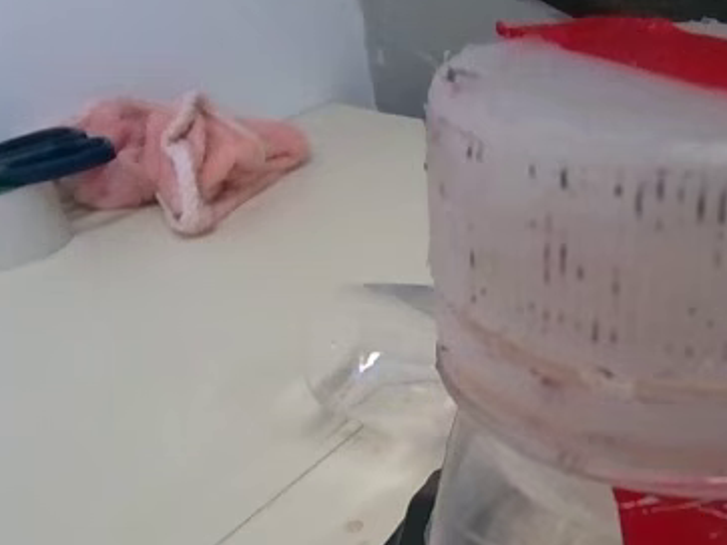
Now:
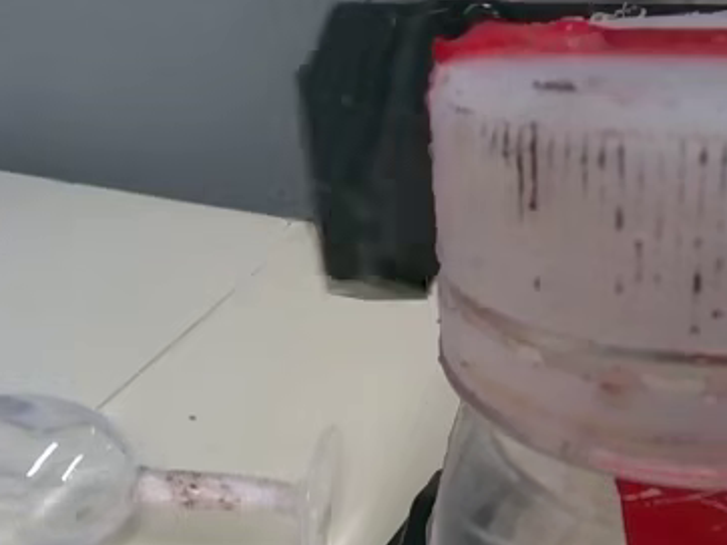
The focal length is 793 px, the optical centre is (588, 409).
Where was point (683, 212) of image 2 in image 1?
moved
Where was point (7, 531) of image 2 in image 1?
[417, 421]
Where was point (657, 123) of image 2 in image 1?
moved
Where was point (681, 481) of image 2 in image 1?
moved
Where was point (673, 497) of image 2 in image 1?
moved
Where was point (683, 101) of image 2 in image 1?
moved
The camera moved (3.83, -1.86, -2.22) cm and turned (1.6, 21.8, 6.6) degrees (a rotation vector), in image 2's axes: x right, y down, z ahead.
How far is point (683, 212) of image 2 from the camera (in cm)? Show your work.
In image 1: it moved, so can't triangulate
Estimated depth ≈ 5.9 cm
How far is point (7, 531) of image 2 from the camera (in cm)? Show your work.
In image 1: (417, 421)
Lens distortion: too large to triangulate
Estimated depth ≈ 29.6 cm
